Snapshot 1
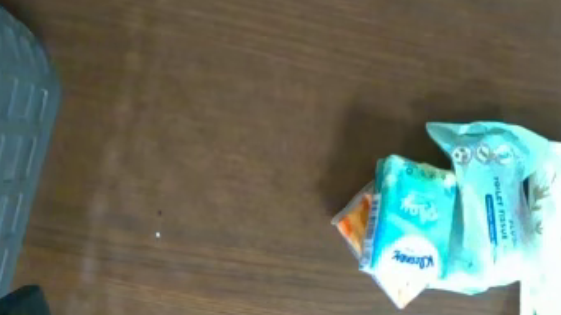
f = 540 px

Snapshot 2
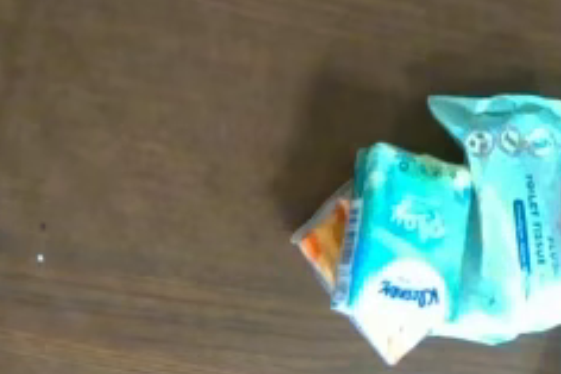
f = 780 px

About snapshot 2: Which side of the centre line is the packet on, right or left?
right
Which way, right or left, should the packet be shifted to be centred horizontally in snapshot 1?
left
